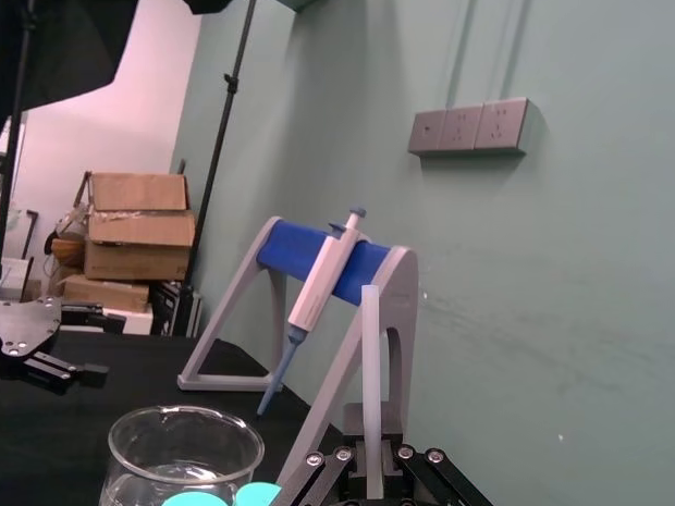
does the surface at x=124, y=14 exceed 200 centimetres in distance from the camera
no
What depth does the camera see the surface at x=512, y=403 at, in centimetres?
67.9 centimetres
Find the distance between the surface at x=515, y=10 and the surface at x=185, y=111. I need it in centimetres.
213.9 centimetres
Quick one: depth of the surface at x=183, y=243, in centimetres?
180.9 centimetres
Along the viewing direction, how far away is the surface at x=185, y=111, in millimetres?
2518 millimetres
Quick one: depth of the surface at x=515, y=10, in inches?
31.4 inches
